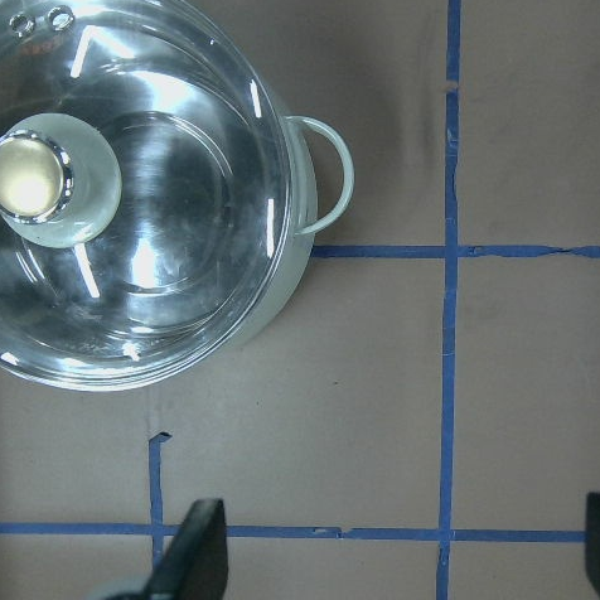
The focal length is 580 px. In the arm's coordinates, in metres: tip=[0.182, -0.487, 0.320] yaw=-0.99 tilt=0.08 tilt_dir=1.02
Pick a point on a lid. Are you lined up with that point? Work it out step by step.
Lid: pixel (154, 260)
Going straight down, the gripper lands at: (387, 360)
Error right in the picture ≈ -0.154 m
Error up in the picture ≈ 0.081 m
Picture right, in the arm's axes = (cos(yaw), sin(yaw)) = (cos(-0.99), sin(-0.99)) = (0.549, -0.836)
Picture up, in the arm's axes = (-sin(yaw), cos(yaw)) = (0.836, 0.549)
Move = error right * picture right + error up * picture up = -0.154 * (0.549, -0.836) + 0.081 * (0.836, 0.549) = (-0.017, 0.173) m
New position = tip + move = (0.182, -0.487) + (-0.017, 0.173) = (0.165, -0.314) m
Distance to move = sqrt((-0.017)^2 + 0.173^2) = 0.174 m
Lined up (within 0.02 m)? 0.174 >= 0.02, so no
